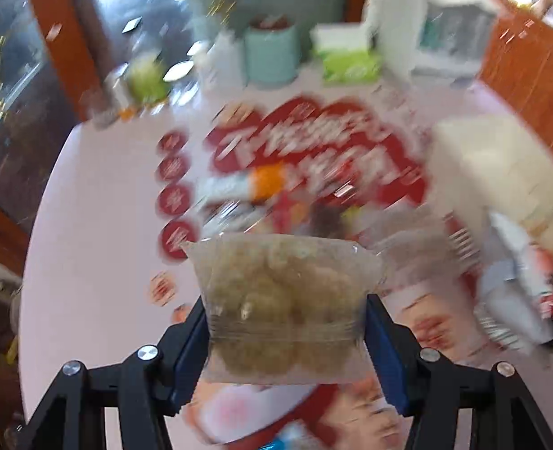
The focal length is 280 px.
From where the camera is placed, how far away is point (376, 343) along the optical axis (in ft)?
0.288

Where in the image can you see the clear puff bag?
[284,307]

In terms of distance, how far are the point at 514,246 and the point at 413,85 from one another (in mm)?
535

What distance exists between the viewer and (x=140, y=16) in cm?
40.1

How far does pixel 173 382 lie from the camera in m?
0.065

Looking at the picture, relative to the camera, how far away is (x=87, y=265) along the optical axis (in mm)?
331

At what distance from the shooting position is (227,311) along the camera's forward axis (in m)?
0.096

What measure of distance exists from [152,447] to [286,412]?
241 millimetres

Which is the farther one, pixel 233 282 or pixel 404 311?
pixel 404 311

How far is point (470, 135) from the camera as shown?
36.7 centimetres

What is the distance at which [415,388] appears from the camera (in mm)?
59

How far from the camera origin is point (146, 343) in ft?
0.901

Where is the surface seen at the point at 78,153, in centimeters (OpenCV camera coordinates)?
(-43.0, -15.5, 47.1)

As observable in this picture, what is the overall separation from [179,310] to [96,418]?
255 mm

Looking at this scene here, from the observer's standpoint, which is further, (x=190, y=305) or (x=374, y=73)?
(x=374, y=73)

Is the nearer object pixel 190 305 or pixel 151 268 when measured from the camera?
pixel 190 305

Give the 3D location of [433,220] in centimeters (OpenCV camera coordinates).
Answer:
(18.7, -0.6, 29.3)

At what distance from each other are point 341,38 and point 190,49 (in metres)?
0.332
